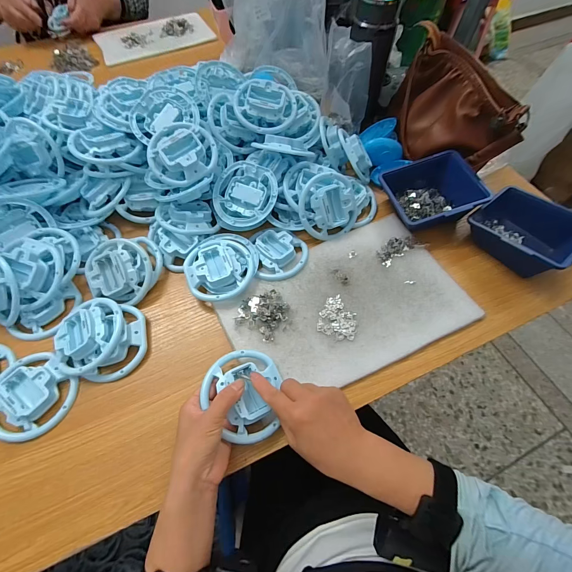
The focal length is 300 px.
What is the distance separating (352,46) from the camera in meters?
0.478

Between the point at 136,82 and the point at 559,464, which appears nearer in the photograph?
the point at 136,82

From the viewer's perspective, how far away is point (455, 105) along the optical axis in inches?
18.90

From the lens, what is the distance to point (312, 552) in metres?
0.331

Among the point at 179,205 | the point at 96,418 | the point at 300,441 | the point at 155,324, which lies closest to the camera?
the point at 300,441

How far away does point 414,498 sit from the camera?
0.269 metres

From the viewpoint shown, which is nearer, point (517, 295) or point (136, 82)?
point (517, 295)

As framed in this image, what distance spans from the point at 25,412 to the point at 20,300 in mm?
149

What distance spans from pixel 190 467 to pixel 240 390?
8.5 centimetres

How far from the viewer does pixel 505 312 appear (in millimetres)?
427

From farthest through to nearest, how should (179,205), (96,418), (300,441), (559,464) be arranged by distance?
1. (559,464)
2. (179,205)
3. (96,418)
4. (300,441)

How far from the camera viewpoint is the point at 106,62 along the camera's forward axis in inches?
29.56

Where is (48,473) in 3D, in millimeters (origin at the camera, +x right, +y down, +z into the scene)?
(-271, 214, 340)

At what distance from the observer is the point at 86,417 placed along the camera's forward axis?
0.368 meters

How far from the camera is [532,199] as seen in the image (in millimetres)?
467

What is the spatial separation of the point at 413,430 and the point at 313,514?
0.688 meters

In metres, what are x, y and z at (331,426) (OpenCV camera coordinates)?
(0.045, 0.137, 0.291)

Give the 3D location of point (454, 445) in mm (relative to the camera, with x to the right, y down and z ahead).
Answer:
(539, 510, 953)

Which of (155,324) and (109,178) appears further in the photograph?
(109,178)

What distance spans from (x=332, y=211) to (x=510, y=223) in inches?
11.84

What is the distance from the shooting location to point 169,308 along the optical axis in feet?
1.433

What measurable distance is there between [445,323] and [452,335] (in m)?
0.021

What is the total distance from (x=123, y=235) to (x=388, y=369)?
1.526ft
